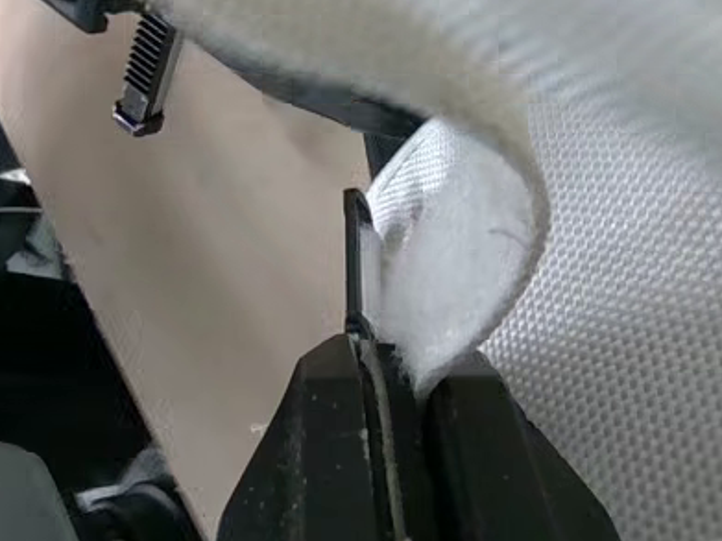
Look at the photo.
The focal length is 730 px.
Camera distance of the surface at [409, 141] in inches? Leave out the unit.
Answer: 4.3
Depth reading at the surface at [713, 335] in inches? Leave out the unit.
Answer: 3.4
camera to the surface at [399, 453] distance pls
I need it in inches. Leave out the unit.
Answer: 2.6
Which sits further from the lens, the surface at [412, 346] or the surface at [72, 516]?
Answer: surface at [72, 516]
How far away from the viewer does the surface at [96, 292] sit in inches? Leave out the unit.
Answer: 11.3
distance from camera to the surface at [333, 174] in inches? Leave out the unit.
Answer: 8.4
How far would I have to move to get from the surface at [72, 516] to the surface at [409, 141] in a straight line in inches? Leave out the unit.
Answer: 10.7
